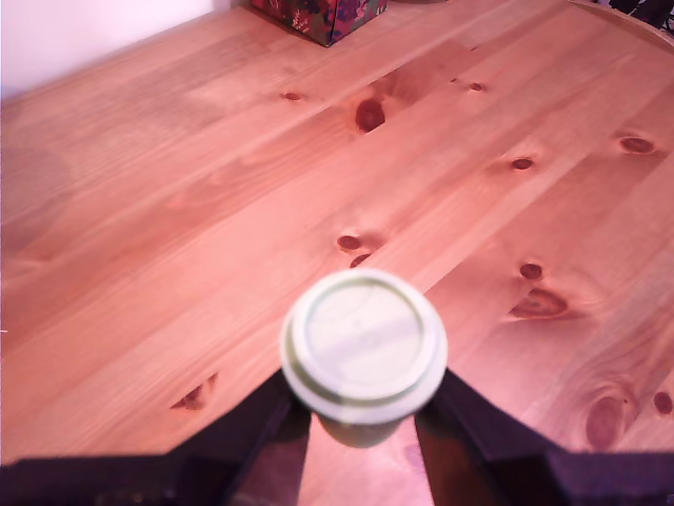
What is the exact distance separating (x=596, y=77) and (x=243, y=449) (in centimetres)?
51.1

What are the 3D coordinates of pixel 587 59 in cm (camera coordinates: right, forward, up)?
(24.8, 48.1, 19.9)

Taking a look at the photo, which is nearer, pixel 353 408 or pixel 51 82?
pixel 353 408

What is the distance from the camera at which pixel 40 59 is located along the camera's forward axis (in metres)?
0.428

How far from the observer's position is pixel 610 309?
1.054 ft

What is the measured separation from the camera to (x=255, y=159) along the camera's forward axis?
1.271ft

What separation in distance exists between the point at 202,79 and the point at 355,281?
1.326 ft

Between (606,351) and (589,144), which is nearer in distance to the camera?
(606,351)

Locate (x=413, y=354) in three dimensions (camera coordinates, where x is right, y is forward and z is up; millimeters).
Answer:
(14, 91, -19)

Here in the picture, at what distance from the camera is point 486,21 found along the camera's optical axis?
51.4 centimetres

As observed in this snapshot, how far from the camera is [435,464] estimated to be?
99mm

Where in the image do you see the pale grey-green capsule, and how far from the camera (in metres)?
(363, 345), 0.092 metres

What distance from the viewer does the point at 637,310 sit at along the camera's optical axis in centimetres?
32.2

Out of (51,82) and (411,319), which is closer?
(411,319)

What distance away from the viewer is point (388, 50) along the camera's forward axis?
47.9 centimetres

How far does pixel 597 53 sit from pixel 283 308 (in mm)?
424

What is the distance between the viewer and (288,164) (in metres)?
0.386

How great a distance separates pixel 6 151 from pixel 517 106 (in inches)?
17.17
